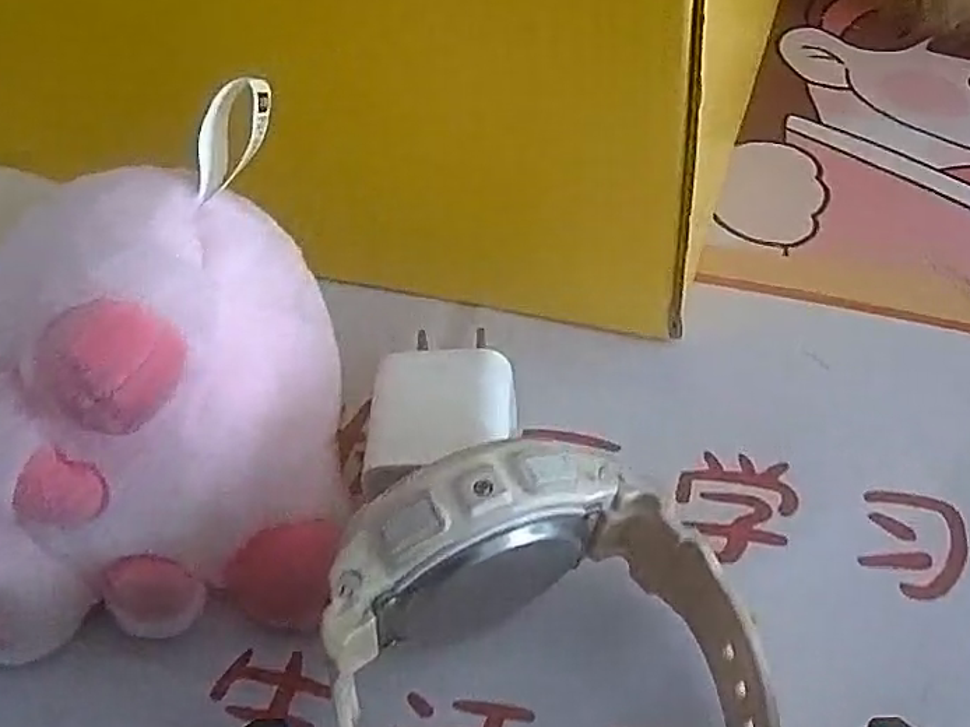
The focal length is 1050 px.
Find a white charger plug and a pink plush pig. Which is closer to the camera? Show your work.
White charger plug: pixel (446, 403), depth ≈ 19.3 cm
Pink plush pig: pixel (76, 438), depth ≈ 15.0 cm
Compare the depths: 15.0 < 19.3
Answer: pink plush pig
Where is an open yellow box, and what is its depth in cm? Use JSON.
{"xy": [355, 18], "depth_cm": 18.3}
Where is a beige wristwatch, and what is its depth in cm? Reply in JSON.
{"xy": [565, 648], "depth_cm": 19.2}
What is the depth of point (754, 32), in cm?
27.1
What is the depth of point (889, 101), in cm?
29.5
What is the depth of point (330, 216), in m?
0.231
